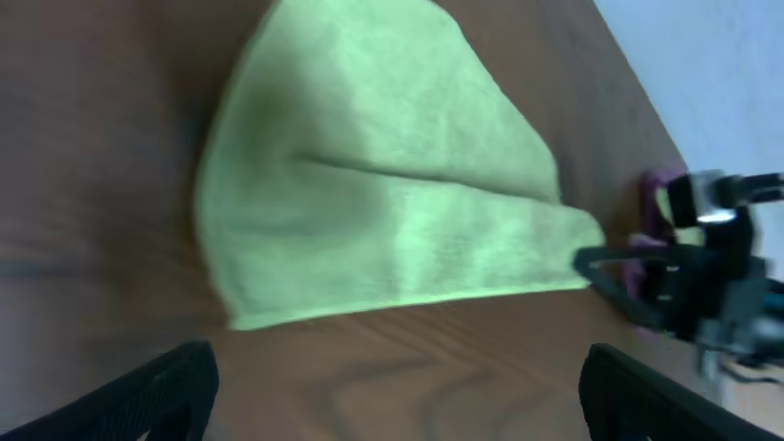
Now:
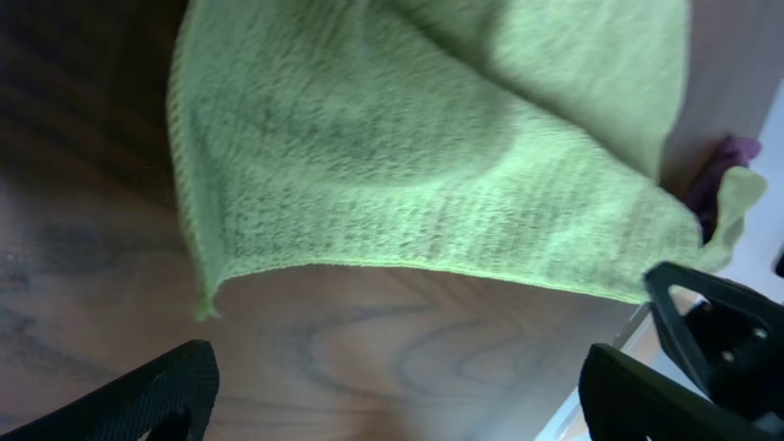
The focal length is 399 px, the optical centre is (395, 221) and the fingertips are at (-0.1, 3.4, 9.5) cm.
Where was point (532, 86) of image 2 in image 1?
[416, 172]
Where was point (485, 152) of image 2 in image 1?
[391, 214]
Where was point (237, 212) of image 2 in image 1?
[248, 287]
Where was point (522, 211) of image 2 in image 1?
[443, 245]
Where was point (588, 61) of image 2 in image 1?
[452, 148]
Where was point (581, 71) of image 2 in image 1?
[450, 155]
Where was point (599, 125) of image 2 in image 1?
[486, 180]
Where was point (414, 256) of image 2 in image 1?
[380, 299]
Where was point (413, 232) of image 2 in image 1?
[370, 282]
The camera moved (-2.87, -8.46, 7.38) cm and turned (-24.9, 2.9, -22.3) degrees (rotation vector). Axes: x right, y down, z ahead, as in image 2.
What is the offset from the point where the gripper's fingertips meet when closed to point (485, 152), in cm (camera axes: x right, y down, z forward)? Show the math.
Same point in image 1: (391, 214)
Lens distortion: small
Without the rotation = (391, 214) rotated by (24.9, -2.9, 22.3) degrees = (409, 27)
Parallax in y = 27 - 152 = -125 px
Pixels from centre = 27 - 221 = -194 px
Depth = (focal length * move down - pixels from centre * move ahead) / parallax = (399 * (-8.46) - (-194) * 7.38) / (-125) = (-3375.54 - (-1431.72)) / (-125) = -1943.82 / (-125) = 15.6 cm
Right of the camera = (x - centre x) * depth / focal length = (485 - 395) * 15.6 / 399 = 3.5 cm
Down from the camera = (y - centre y) * depth / focal length = (152 - 221) * 15.6 / 399 = -2.7 cm
Offset = (right, down, depth) - fingertips = (3.5, -2.7, 15.6) - (-0.1, 3.4, 9.5) = (3.6, -6.1, 6.1) cm
Would the fingertips close on that exact spot? no
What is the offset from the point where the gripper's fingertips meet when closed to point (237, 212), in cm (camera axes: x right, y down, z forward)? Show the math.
Same point in image 1: (248, 287)
Lens distortion: small
Without the rotation = (248, 287) rotated by (24.9, -2.9, 22.3) degrees = (236, 43)
Parallax in y = 43 - 212 = -169 px
Pixels from centre = 43 - 221 = -178 px
Depth = (focal length * move down - pixels from centre * move ahead) / parallax = (399 * (-8.46) - (-178) * 7.38) / (-169) = (-3375.54 - (-1313.64)) / (-169) = -2061.9 / (-169) = 12.2 cm
Right of the camera = (x - centre x) * depth / focal length = (237 - 395) * 12.2 / 399 = -4.8 cm
Down from the camera = (y - centre y) * depth / focal length = (212 - 221) * 12.2 / 399 = -0.3 cm
Offset = (right, down, depth) - fingertips = (-4.8, -0.3, 12.2) - (-0.1, 3.4, 9.5) = (-4.7, -3.7, 2.7) cm
Would the fingertips close on that exact spot? no
